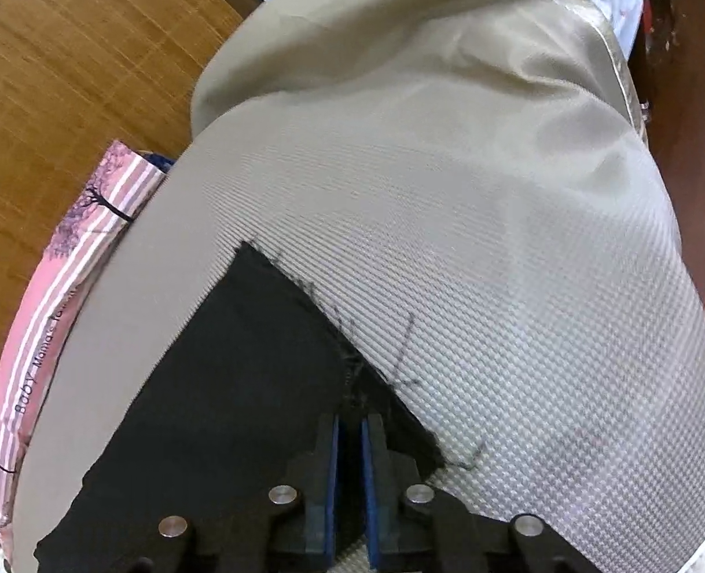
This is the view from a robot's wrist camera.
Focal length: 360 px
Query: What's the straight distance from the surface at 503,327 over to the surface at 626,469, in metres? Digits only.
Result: 0.076
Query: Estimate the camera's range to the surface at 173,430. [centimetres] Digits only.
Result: 19.7
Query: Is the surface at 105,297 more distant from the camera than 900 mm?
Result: No
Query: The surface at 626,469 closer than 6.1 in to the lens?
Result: Yes
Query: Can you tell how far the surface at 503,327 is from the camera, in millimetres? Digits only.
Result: 135
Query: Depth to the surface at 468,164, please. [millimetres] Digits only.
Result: 189
